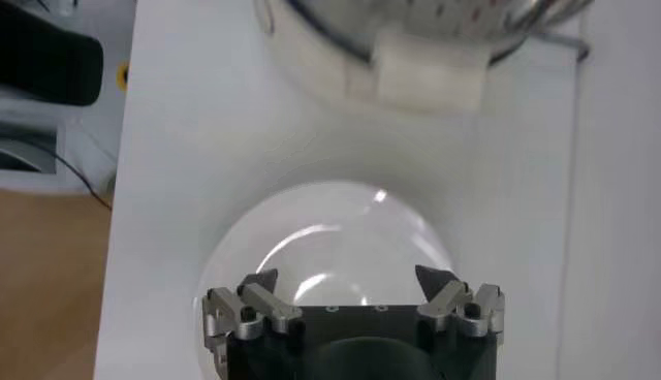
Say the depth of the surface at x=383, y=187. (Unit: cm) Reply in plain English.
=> The surface at x=383, y=187 is at a depth of 43.0 centimetres.
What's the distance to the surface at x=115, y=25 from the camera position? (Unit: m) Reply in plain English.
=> In camera coordinates, the surface at x=115, y=25 has a depth of 0.832 metres.
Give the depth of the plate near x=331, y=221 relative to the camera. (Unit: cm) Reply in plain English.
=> The plate near x=331, y=221 has a depth from the camera of 40.5 centimetres.
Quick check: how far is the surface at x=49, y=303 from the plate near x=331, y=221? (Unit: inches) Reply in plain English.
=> As the crow flies, the surface at x=49, y=303 to the plate near x=331, y=221 is 45.5 inches.
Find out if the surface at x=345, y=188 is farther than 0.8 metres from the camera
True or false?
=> False
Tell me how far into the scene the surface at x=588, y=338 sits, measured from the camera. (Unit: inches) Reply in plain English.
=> Looking through the camera, the surface at x=588, y=338 is about 19.2 inches away.
